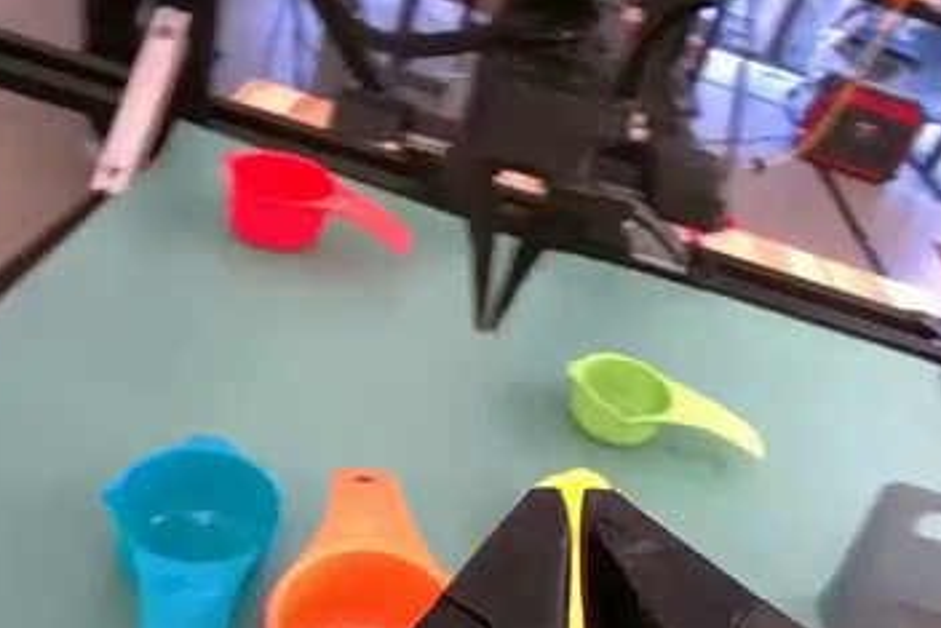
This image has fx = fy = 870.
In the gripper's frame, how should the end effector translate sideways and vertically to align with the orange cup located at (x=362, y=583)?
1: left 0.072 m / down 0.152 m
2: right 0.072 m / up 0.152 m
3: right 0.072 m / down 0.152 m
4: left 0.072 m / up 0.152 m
1: left 0.072 m / down 0.152 m
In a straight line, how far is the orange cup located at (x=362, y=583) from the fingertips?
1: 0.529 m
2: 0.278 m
2: 0.278 m
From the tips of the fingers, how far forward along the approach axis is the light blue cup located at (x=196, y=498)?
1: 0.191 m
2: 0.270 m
2: 0.270 m
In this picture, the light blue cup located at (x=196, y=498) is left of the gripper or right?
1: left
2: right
1: left
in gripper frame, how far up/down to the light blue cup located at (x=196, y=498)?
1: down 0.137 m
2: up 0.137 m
1: down 0.137 m
